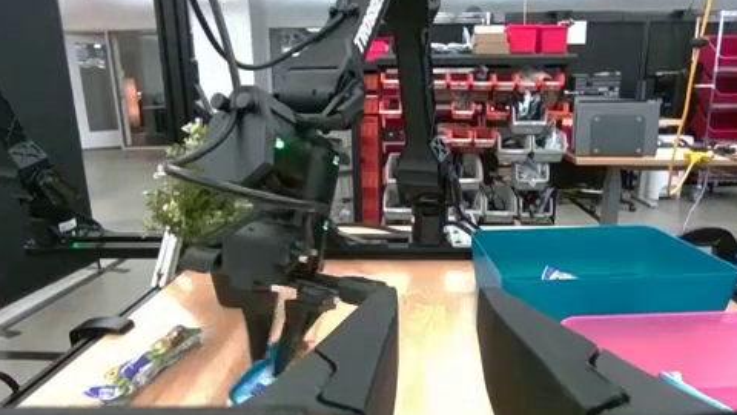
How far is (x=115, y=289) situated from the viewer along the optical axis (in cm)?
310.5

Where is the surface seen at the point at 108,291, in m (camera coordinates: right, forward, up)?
(-1.603, 3.108, -0.518)

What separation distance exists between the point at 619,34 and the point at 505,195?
227.8 centimetres

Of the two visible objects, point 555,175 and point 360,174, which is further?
point 360,174

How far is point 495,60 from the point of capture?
2383 millimetres

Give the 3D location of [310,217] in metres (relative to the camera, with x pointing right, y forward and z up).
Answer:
(-0.047, 0.417, -0.009)

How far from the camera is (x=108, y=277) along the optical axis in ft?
10.886

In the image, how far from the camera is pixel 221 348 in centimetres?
52.4

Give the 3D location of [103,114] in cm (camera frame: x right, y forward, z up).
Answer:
(-253.3, 487.3, 88.7)

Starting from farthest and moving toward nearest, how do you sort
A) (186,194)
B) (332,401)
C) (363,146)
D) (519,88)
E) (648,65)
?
1. (648,65)
2. (363,146)
3. (519,88)
4. (186,194)
5. (332,401)

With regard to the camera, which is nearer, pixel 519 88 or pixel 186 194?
pixel 186 194

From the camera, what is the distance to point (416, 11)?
0.606 meters

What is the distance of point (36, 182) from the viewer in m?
0.799

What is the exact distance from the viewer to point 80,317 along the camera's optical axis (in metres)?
2.739

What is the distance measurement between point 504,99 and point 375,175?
2.944ft

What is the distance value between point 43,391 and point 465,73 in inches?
90.23

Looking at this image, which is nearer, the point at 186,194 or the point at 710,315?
the point at 710,315

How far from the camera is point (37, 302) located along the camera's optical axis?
2.854 m

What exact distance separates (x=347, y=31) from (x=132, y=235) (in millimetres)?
573

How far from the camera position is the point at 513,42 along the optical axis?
2.445m

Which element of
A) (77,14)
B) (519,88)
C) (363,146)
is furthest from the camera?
(77,14)

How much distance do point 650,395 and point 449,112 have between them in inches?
99.15

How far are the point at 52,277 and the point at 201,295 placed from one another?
296.3 cm
